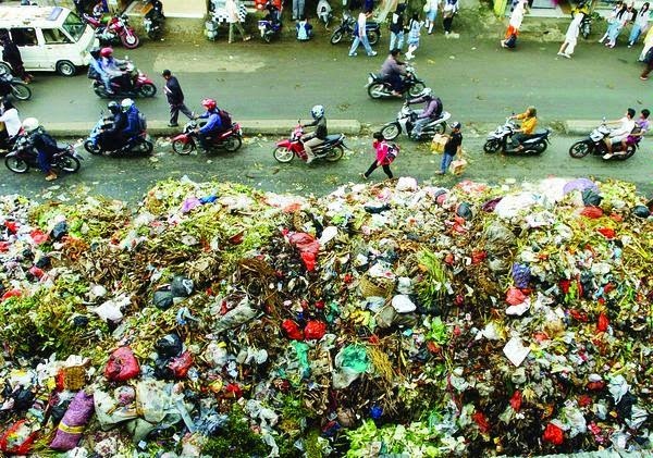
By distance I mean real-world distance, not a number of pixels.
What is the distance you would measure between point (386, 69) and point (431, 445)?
9.28 meters

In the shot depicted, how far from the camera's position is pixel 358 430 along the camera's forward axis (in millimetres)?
6609

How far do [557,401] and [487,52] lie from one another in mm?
12041

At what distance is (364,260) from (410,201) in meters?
2.26

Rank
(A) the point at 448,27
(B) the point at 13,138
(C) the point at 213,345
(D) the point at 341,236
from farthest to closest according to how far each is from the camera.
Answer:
(A) the point at 448,27, (B) the point at 13,138, (D) the point at 341,236, (C) the point at 213,345

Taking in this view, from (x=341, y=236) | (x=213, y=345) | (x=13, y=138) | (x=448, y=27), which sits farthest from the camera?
(x=448, y=27)

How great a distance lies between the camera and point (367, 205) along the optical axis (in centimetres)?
927

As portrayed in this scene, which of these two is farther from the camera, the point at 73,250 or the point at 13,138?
the point at 13,138

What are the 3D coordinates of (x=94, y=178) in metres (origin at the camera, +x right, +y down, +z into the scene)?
(-4.93, -1.06, 11.23)

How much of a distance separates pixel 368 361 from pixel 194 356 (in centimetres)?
225

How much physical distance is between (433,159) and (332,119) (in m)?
2.76

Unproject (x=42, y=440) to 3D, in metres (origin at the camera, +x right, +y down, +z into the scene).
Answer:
(-3.39, 2.53, 6.32)

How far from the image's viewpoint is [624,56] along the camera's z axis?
1591cm

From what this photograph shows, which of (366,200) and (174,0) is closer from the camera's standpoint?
(366,200)

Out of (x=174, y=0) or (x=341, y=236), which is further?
(x=174, y=0)

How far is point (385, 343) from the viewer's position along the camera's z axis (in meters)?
7.01

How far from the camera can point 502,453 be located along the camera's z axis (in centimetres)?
653

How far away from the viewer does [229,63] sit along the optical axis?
15.2 meters

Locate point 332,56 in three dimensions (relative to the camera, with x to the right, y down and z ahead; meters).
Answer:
(0.18, -5.12, 15.64)

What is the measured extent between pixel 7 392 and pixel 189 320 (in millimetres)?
2386

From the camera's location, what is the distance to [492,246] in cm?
797

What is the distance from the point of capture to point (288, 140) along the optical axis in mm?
11383

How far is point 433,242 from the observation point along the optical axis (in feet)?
26.9
